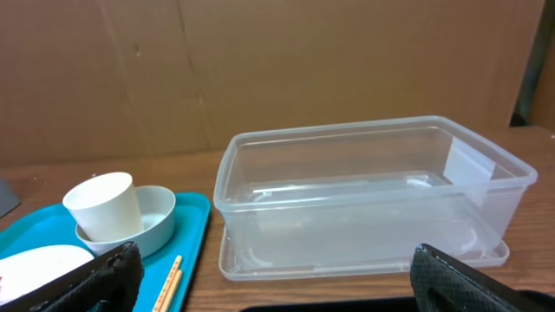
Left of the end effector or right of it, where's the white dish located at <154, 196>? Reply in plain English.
Left for the white dish located at <154, 196>.
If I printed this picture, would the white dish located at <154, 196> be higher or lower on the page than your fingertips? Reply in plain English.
The white dish located at <154, 196> is higher in the picture.
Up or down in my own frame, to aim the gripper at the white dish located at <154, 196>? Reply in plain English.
The gripper should go down.
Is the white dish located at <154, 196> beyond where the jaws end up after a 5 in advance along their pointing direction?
Yes.
